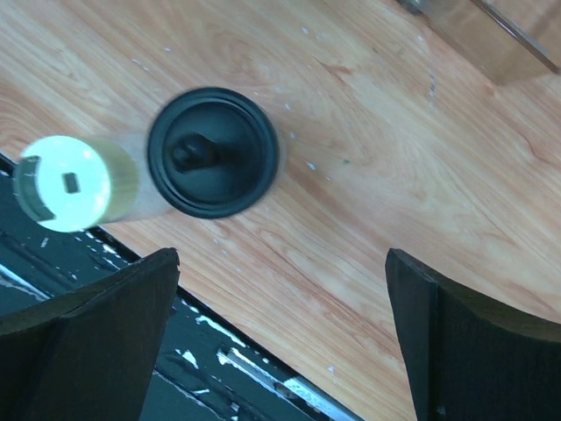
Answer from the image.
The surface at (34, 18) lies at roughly 276 millimeters from the camera.
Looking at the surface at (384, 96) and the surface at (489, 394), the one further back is the surface at (384, 96).
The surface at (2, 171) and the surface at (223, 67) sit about 188 millimeters from each other.
